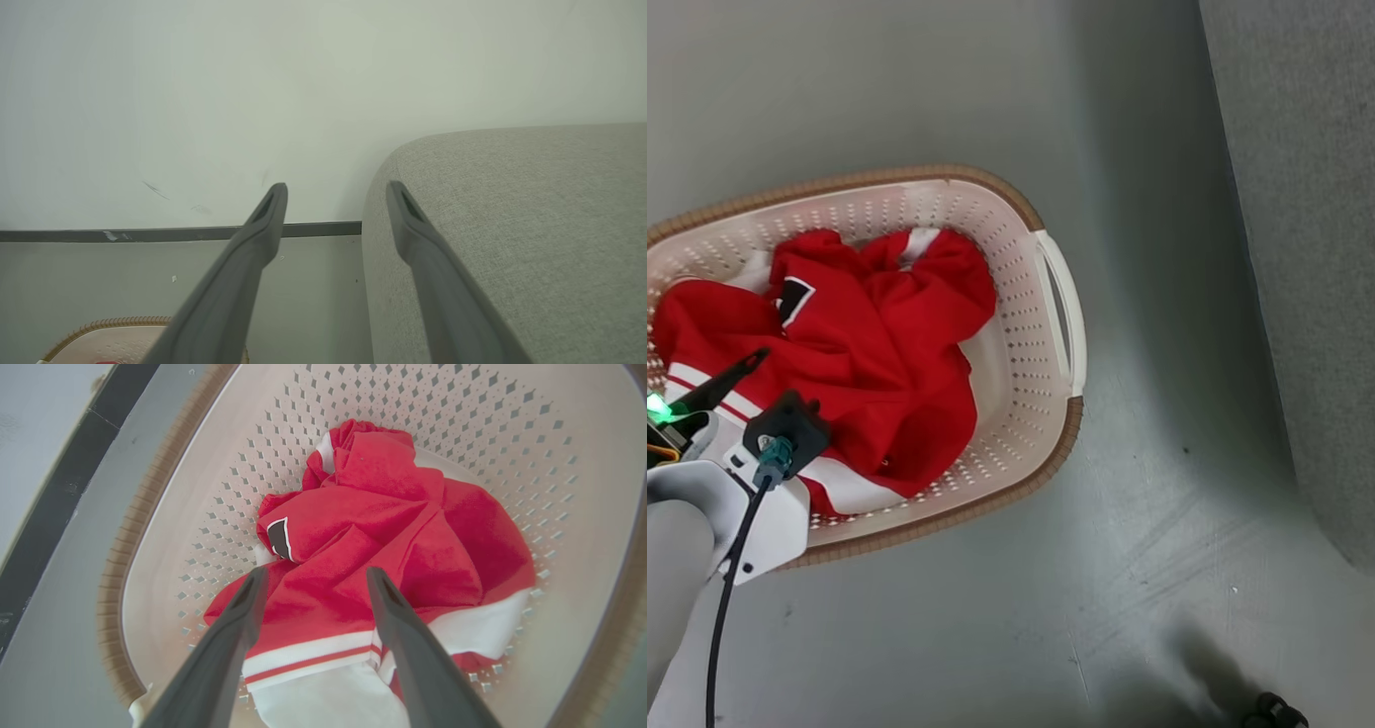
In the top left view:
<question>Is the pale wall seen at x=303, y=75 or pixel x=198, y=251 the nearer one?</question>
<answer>Comparing the pale wall seen at x=303, y=75 and pixel x=198, y=251, the smaller distance from the camera belongs to the pale wall seen at x=303, y=75.</answer>
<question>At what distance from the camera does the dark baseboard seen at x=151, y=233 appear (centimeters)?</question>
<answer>The range from the camera to the dark baseboard seen at x=151, y=233 is 61.8 centimeters.</answer>
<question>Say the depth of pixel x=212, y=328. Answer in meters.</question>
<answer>Measured from the camera, pixel x=212, y=328 is 0.056 meters away.</answer>
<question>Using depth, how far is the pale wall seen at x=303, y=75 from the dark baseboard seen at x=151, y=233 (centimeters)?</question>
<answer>The dark baseboard seen at x=151, y=233 lies at a distance from the pale wall seen at x=303, y=75 of about 55.3 centimeters.</answer>
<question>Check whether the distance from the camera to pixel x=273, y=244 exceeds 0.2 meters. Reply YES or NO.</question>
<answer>NO</answer>
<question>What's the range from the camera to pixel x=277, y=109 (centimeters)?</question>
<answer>From the lens, pixel x=277, y=109 is about 41.3 centimeters away.</answer>
